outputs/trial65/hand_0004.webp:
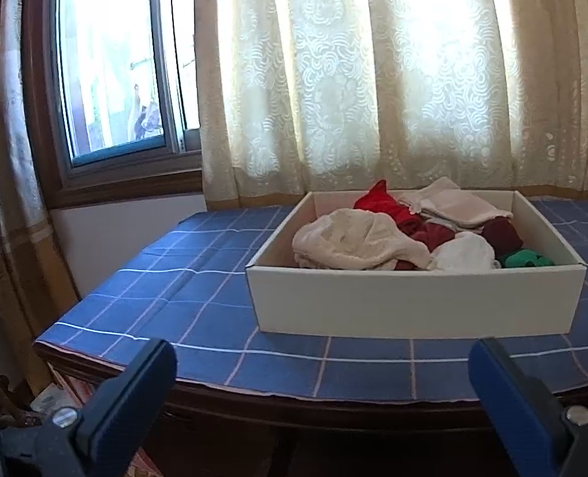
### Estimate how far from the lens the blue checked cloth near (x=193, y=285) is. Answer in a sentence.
The distance from the camera to the blue checked cloth near (x=193, y=285) comes out to 53.8cm.

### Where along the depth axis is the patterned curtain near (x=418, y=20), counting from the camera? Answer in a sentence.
From where the picture was taken, the patterned curtain near (x=418, y=20) is about 59.5cm away.

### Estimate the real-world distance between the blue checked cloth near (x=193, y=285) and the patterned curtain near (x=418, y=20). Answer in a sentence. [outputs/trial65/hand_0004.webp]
The segment joining the blue checked cloth near (x=193, y=285) and the patterned curtain near (x=418, y=20) has a length of 66.8cm.

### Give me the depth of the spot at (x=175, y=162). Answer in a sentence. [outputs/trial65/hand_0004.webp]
The distance from the camera to the spot at (x=175, y=162) is 98.4cm.

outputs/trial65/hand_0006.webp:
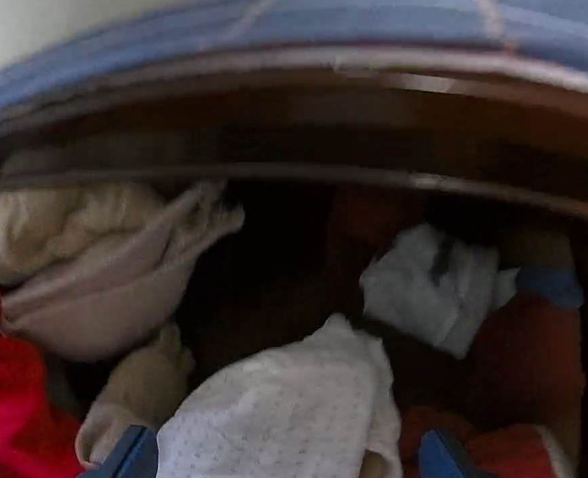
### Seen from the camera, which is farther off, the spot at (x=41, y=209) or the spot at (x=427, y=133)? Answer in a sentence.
Comparing the spot at (x=427, y=133) and the spot at (x=41, y=209), the more distant object is the spot at (x=41, y=209).

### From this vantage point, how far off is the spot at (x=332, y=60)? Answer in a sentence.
The spot at (x=332, y=60) sits 11.4cm from the camera.

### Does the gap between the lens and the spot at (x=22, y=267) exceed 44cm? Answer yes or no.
no

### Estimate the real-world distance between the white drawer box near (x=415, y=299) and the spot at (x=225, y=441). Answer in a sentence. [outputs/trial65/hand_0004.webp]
From the white drawer box near (x=415, y=299) to the spot at (x=225, y=441) it is 33.2cm.

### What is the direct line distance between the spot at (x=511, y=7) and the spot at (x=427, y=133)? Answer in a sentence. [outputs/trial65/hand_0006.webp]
The vector from the spot at (x=511, y=7) to the spot at (x=427, y=133) has a length of 8.2cm.

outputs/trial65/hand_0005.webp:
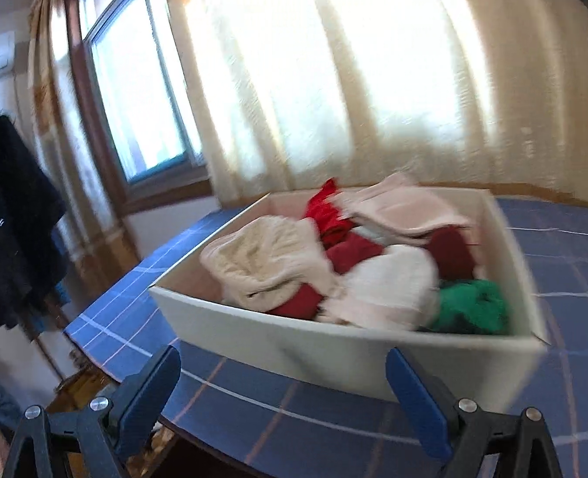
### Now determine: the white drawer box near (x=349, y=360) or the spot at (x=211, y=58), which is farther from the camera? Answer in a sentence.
Between the white drawer box near (x=349, y=360) and the spot at (x=211, y=58), the more distant from the lens is the spot at (x=211, y=58).

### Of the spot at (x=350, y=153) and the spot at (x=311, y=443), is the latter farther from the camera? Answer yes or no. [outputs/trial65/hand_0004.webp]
no

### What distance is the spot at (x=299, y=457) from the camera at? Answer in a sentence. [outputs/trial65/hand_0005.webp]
The scene depth at the spot at (x=299, y=457) is 13.0cm.

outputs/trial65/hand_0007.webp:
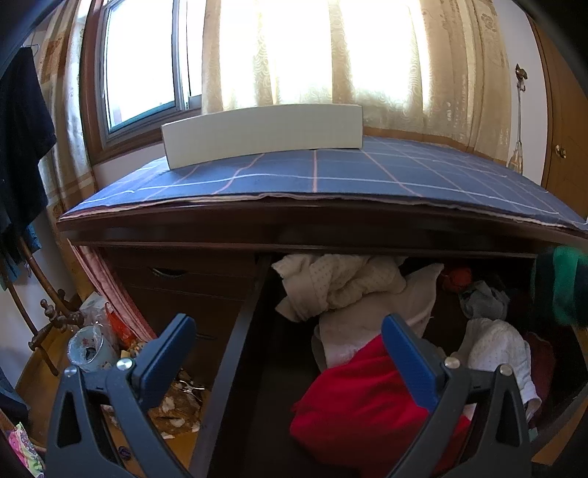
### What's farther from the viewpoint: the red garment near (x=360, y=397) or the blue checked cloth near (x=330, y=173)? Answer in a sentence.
Between the red garment near (x=360, y=397) and the blue checked cloth near (x=330, y=173), the greater distance from the camera belongs to the blue checked cloth.

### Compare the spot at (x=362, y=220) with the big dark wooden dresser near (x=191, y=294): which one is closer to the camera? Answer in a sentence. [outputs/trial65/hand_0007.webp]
Comparing the spot at (x=362, y=220) and the big dark wooden dresser near (x=191, y=294), the smaller distance from the camera belongs to the spot at (x=362, y=220).

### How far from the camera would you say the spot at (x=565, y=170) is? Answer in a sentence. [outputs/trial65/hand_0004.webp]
The estimated depth of the spot at (x=565, y=170) from the camera is 63.5cm.

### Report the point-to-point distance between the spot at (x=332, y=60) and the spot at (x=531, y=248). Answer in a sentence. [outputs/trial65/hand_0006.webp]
The distance from the spot at (x=332, y=60) to the spot at (x=531, y=248) is 17.7cm.

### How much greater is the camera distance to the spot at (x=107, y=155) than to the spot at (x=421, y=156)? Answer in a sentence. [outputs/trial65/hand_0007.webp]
Behind the spot at (x=421, y=156), at a greater camera distance, sits the spot at (x=107, y=155), by 42.4cm.

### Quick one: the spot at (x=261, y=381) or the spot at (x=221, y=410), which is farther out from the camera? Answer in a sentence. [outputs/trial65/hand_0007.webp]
As for the spot at (x=221, y=410) and the spot at (x=261, y=381), the farther away is the spot at (x=261, y=381).

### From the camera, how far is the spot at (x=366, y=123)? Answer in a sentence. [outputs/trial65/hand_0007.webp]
The spot at (x=366, y=123) lies at roughly 60.3cm from the camera.

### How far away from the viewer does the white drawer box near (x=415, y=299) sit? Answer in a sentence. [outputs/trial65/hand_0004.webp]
The distance from the camera to the white drawer box near (x=415, y=299) comes out to 33.0cm.

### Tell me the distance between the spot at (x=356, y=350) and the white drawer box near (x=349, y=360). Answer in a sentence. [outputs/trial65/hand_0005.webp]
The vector from the spot at (x=356, y=350) to the white drawer box near (x=349, y=360) has a length of 1.3cm.

